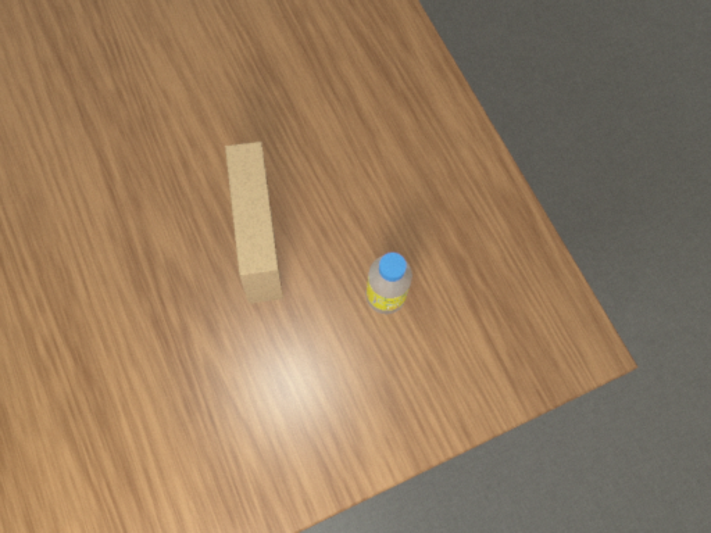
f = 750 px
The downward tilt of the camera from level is 69°.
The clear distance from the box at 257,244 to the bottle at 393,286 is 4.0 inches.
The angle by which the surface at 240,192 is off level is 0°.
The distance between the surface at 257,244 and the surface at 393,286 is 6.3 inches.
